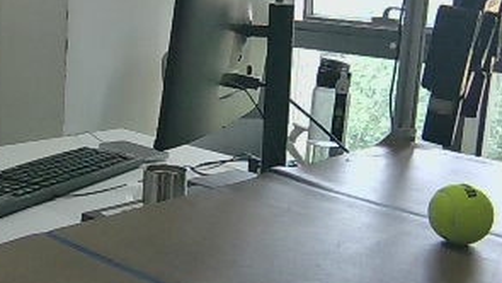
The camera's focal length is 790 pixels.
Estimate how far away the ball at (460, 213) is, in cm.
83.0
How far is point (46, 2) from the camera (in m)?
2.460
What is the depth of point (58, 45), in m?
2.448
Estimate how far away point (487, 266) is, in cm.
79.8
